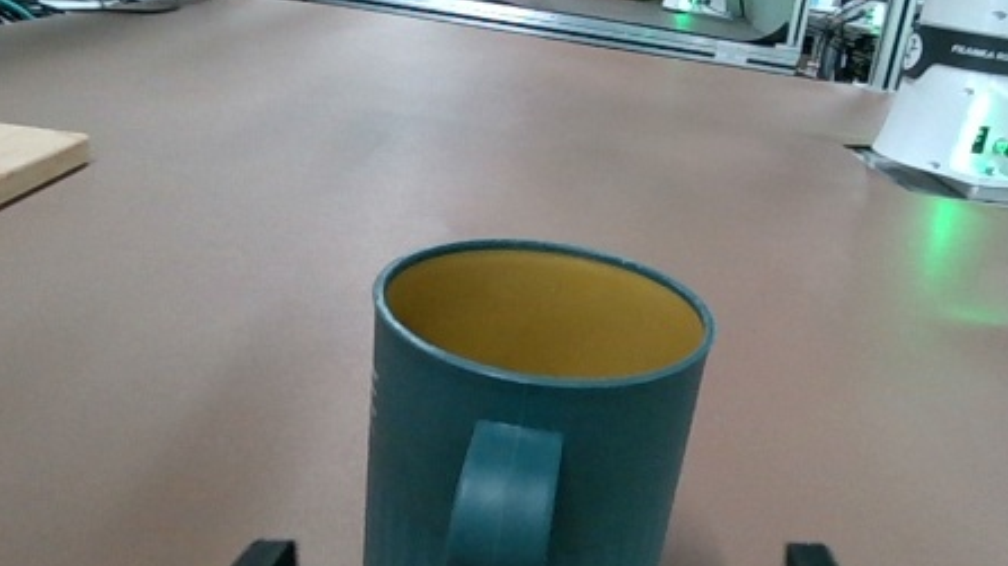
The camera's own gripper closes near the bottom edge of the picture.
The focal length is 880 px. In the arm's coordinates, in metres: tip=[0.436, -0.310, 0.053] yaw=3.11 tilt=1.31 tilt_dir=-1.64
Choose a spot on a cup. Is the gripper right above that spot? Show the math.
Cup: pixel (558, 445)
Spot straight below the gripper: (543, 561)
Offset right in the picture ≈ 0.001 m
Offset up in the picture ≈ 0.012 m
Picture right, in the arm's axes = (cos(yaw), sin(yaw)) = (cos(3.11), sin(3.11)) = (-1.000, 0.032)
Picture up, in the arm's axes = (-sin(yaw), cos(yaw)) = (-0.032, -1.000)
Move = offset right * picture right + offset up * picture up = 0.001 * (-1.000, 0.032) + 0.012 * (-0.032, -1.000) = (-0.001, -0.012) m
New position = tip + move = (0.436, -0.310) + (-0.001, -0.012) = (0.435, -0.322) m
Distance to move = sqrt((-0.001)^2 + (-0.012)^2) = 0.012 m
Lined up (within 0.02 m)? 0.012 < 0.02, so yes
